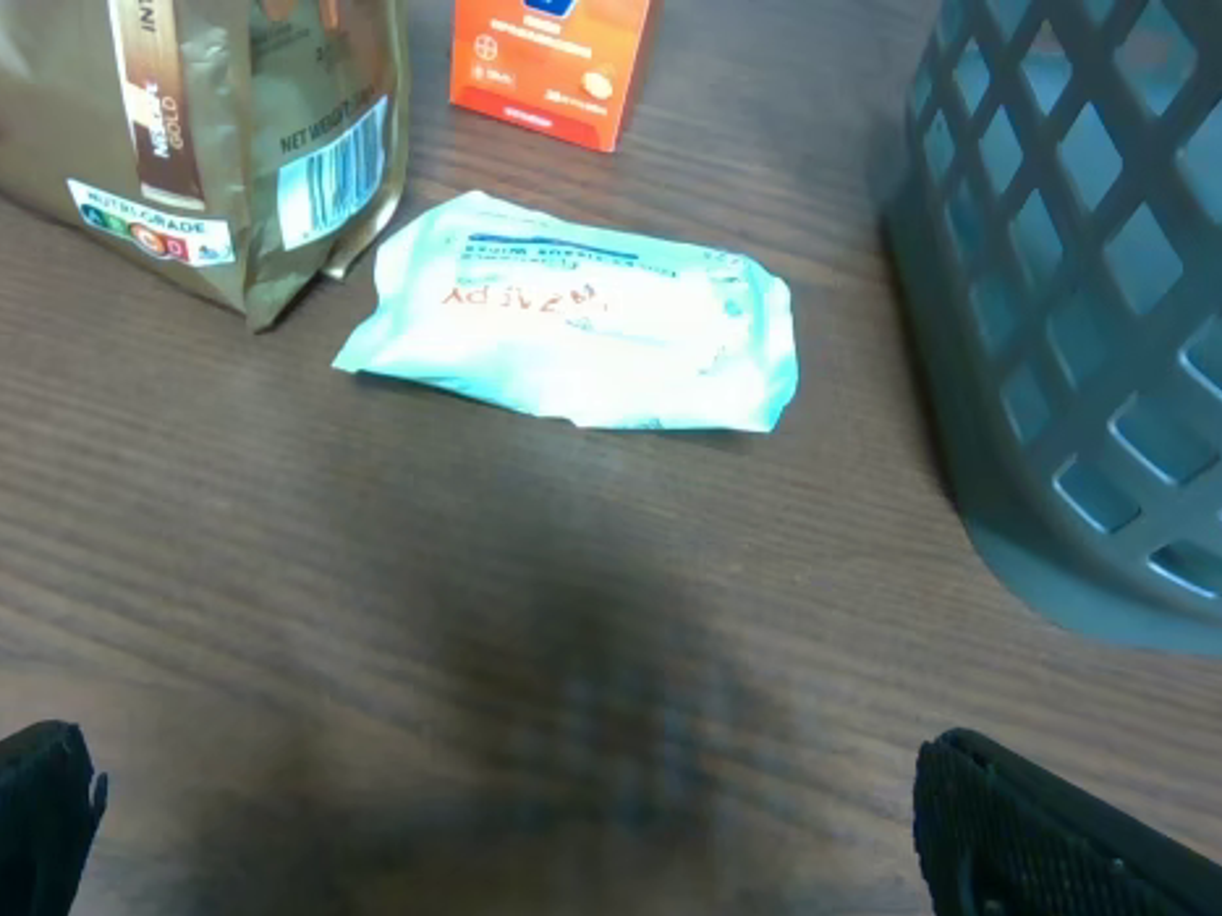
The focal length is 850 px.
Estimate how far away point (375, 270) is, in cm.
26.3
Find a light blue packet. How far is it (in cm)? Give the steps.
Location: (605, 328)
Edges: (376, 273), (797, 372)
Span in the image = sqrt((797 - 376)^2 + (372 - 273)^2) = 432 px
Physical span ≈ 12.7 cm
Depth = focal length * physical span / span in the image = 850 * 12.7 / 432 = 25.0 cm
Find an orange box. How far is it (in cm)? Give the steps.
Location: (545, 56)
Edges: (454, 64), (634, 76)
Span in the image = sqrt((634 - 454)^2 + (76 - 64)^2) = 180 px
Physical span ≈ 6.7 cm
Depth = focal length * physical span / span in the image = 850 * 6.7 / 180 = 31.6 cm
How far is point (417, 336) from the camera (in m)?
0.235
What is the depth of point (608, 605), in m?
0.219
